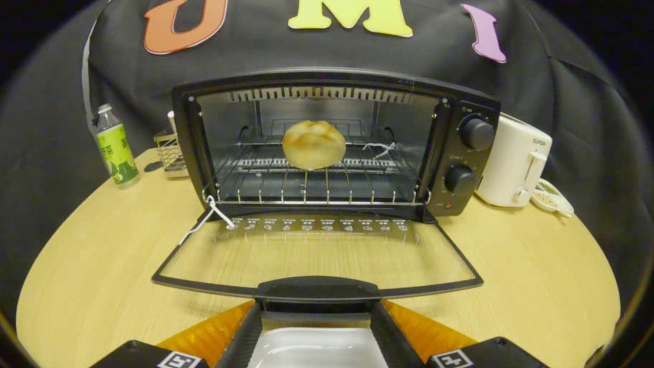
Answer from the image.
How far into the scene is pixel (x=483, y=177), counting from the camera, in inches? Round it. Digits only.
13
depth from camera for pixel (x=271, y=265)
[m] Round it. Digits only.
0.21
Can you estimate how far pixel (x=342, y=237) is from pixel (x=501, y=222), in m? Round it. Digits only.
0.27
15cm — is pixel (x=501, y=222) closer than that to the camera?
No
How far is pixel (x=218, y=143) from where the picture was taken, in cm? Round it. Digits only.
25
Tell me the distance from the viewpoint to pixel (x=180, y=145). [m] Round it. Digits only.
0.21
